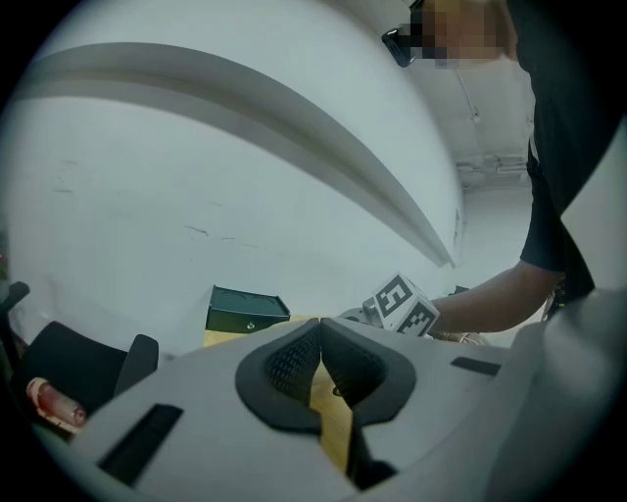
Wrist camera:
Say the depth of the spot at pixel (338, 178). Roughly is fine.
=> Around 0.65m.
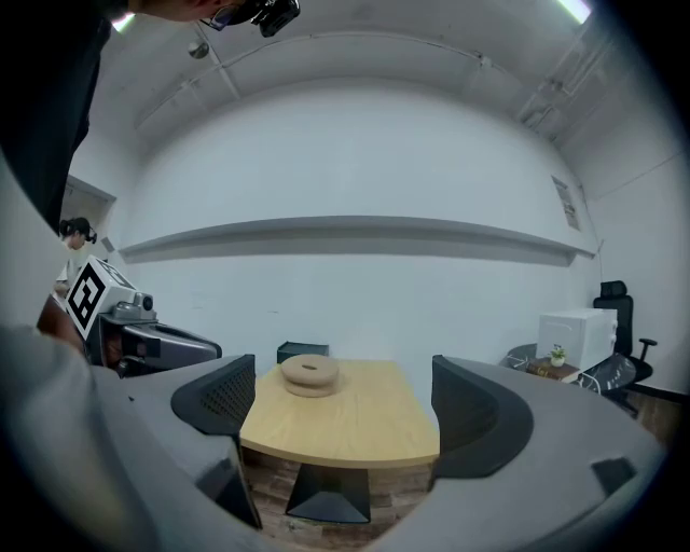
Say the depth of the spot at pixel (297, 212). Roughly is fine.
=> Around 0.78m.
